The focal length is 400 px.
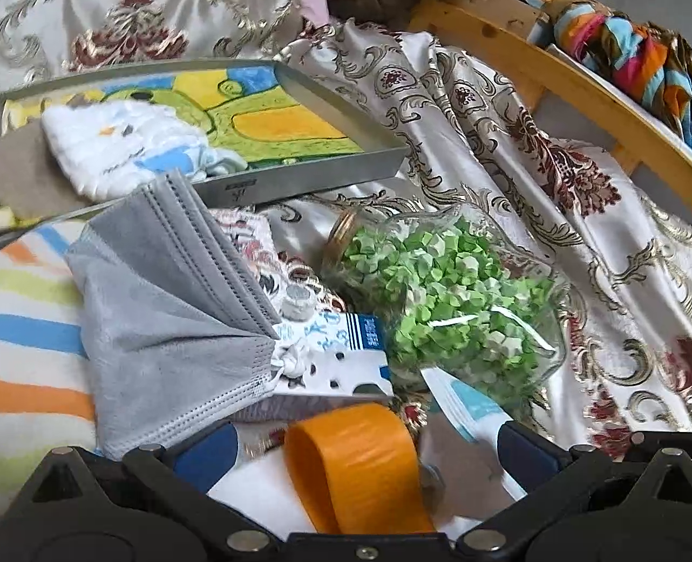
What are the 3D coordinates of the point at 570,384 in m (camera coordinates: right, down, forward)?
(0.170, 0.075, 0.265)

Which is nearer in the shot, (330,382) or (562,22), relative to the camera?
(330,382)

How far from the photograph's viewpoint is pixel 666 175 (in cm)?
42.8

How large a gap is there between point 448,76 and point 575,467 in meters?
0.560

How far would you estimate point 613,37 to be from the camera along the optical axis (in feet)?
1.469

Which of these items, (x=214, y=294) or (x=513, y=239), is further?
(x=513, y=239)

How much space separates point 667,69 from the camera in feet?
1.342

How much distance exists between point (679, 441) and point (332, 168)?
300 millimetres

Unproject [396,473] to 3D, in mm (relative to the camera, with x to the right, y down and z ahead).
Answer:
(20, 76, 146)

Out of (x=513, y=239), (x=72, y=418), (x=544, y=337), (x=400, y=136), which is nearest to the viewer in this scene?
(x=72, y=418)

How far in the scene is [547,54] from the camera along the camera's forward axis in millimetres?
513

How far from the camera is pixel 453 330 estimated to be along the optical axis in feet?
0.722

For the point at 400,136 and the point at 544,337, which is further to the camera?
the point at 400,136

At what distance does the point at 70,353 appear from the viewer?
113 mm

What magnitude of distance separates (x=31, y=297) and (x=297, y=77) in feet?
1.403

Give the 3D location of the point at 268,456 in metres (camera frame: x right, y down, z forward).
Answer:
(-0.037, 0.079, 0.170)

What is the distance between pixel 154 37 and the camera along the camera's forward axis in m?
0.395

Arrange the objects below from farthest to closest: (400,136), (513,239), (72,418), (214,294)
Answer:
1. (400,136)
2. (513,239)
3. (214,294)
4. (72,418)

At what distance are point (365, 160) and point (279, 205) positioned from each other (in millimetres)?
87

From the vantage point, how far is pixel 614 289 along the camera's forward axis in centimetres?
31.8

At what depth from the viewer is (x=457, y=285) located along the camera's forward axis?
24.1 centimetres

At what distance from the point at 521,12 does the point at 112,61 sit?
637mm

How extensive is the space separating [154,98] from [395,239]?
0.310m
